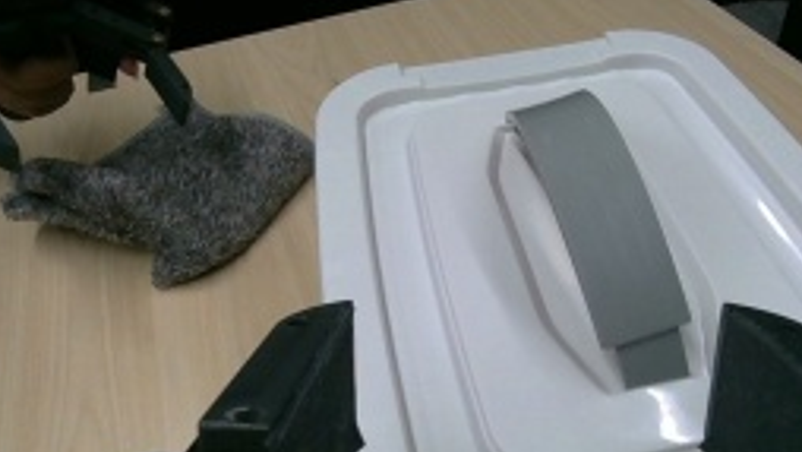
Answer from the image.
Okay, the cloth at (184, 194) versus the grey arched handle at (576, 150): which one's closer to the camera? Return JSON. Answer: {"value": "grey arched handle"}
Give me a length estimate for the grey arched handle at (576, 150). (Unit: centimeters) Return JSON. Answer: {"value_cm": 8.7}
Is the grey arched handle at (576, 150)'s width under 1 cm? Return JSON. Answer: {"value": false}
